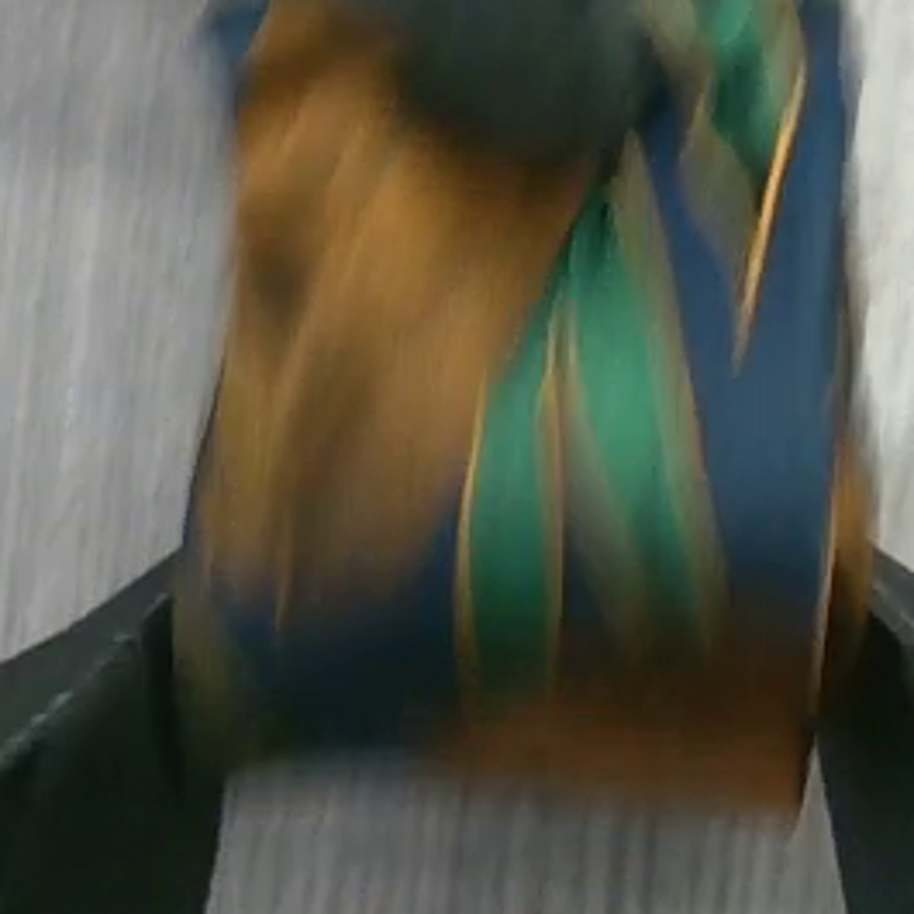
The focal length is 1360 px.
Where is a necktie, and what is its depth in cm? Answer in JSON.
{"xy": [525, 522], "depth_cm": 10.0}
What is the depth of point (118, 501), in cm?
15.8
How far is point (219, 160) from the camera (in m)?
0.157
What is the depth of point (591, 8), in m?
0.100
